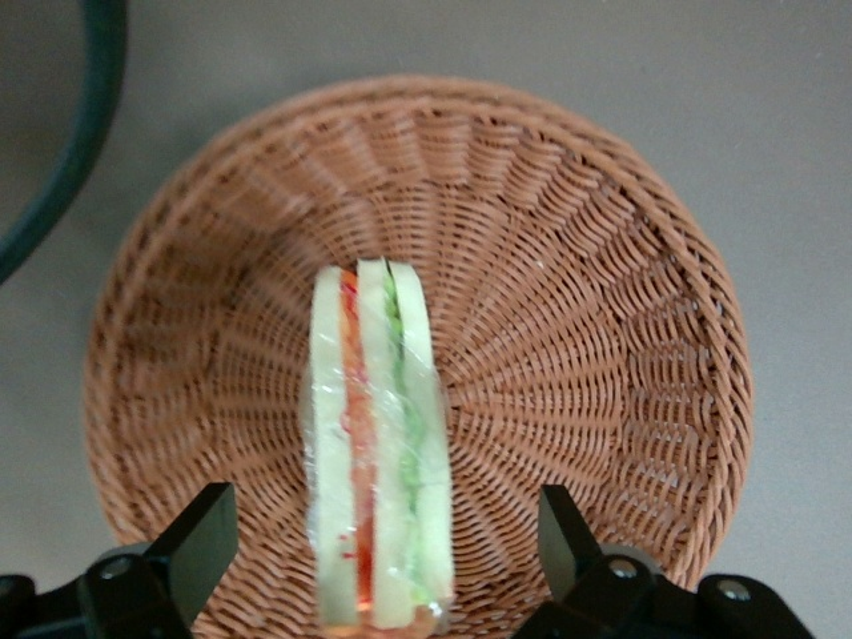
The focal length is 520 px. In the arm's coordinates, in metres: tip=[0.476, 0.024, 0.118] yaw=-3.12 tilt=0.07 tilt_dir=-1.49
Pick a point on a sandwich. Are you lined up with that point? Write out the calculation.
Sandwich: at (372, 451)
Spot straight below the gripper: (395, 469)
Gap right in the picture ≈ -0.009 m
Gap up in the picture ≈ 0.005 m
Picture right, in the arm's axes = (cos(yaw), sin(yaw)) = (cos(-3.12), sin(-3.12)) = (-1.000, -0.022)
Picture up, in the arm's axes = (-sin(yaw), cos(yaw)) = (0.022, -1.000)
Move = gap right · picture right + gap up · picture up = -0.009 · (-1.000, -0.022) + 0.005 · (0.022, -1.000) = (0.009, -0.005) m
Target = tip + move = (0.476, 0.024) + (0.009, -0.005) = (0.485, 0.019) m
Distance to move = √(0.009² + (-0.005)²) = 0.010 m
Lined up (within 0.02 m)? 0.010 < 0.02, so yes
